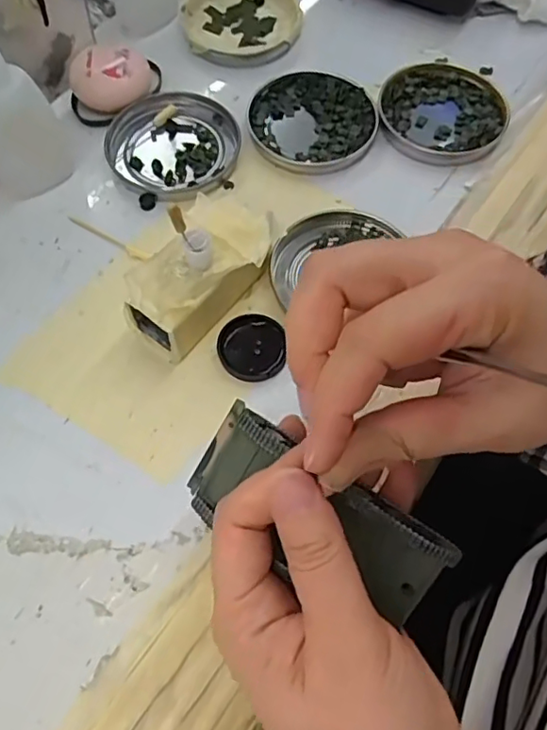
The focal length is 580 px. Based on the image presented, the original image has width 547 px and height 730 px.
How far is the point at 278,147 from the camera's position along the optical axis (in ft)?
1.19

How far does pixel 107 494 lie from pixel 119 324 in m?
0.09

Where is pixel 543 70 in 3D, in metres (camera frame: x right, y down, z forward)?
(0.181, -0.197, 0.400)

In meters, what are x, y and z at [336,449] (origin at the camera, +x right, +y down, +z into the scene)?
(0.019, 0.025, 0.171)

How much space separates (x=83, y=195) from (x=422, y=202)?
200 mm

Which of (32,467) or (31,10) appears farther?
(31,10)

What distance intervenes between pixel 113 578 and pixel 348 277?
167 millimetres

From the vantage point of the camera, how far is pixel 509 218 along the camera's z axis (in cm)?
33.6

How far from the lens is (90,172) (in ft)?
1.15

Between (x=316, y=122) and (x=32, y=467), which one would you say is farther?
(x=316, y=122)

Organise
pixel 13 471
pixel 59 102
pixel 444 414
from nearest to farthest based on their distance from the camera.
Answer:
pixel 444 414, pixel 13 471, pixel 59 102

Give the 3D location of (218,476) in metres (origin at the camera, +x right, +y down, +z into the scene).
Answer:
(-0.021, 0.043, 0.220)

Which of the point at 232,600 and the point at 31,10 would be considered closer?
the point at 232,600

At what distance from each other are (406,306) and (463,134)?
0.25m

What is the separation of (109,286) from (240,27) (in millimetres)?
229

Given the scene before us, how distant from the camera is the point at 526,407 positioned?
0.605 feet

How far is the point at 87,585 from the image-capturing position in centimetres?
24.6

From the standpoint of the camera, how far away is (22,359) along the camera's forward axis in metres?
0.29

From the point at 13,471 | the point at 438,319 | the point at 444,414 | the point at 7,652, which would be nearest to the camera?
the point at 438,319

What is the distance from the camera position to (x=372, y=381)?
0.17 meters

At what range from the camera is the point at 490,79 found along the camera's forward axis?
39.7 centimetres

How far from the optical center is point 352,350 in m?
0.17

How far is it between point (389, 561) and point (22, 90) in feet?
0.95
